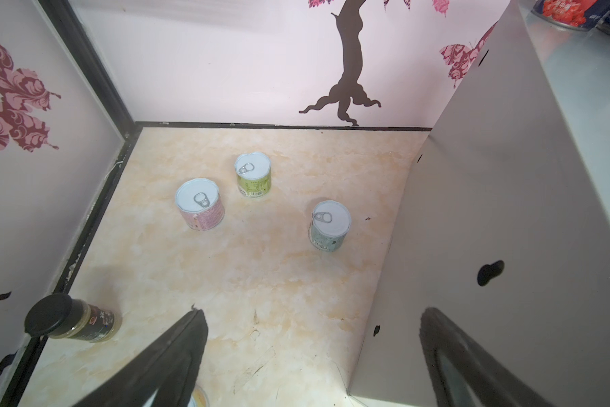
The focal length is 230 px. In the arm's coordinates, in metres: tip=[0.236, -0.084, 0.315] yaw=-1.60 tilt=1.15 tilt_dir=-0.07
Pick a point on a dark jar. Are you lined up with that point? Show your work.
Dark jar: pixel (60, 317)
Spot straight below the gripper: (289, 373)
Offset right in the image ≈ -0.261 m
Offset up in the image ≈ 0.042 m
Image right, in the arm's axes = (cos(yaw), sin(yaw)) = (cos(-1.60), sin(-1.60)) = (-0.029, -1.000)
Image up, in the arm's axes = (-sin(yaw), cos(yaw)) = (1.000, -0.029)
Move = offset right · image right + offset up · image up = -0.261 · (-0.029, -1.000) + 0.042 · (1.000, -0.029) = (0.050, 0.260) m
New position = tip + move = (0.236, -0.084) + (0.050, 0.260) = (0.286, 0.176) m
Distance to move = √(0.050² + 0.260²) = 0.265 m
Lined up (within 0.02 m)? 0.265 ≥ 0.02, so no
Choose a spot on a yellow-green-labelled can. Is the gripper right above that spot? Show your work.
Yellow-green-labelled can: pixel (251, 164)
Spot straight below the gripper: (289, 373)
Offset right in the image ≈ -0.099 m
Offset up in the image ≈ 0.327 m
Image right, in the arm's axes = (cos(yaw), sin(yaw)) = (cos(-1.60), sin(-1.60)) = (-0.029, -1.000)
Image up, in the arm's axes = (-sin(yaw), cos(yaw)) = (1.000, -0.029)
Move = offset right · image right + offset up · image up = -0.099 · (-0.029, -1.000) + 0.327 · (1.000, -0.029) = (0.330, 0.090) m
New position = tip + move = (0.236, -0.084) + (0.330, 0.090) = (0.566, 0.006) m
Distance to move = √(0.330² + 0.090²) = 0.342 m
Lined up (within 0.02 m)? 0.342 ≥ 0.02, so no
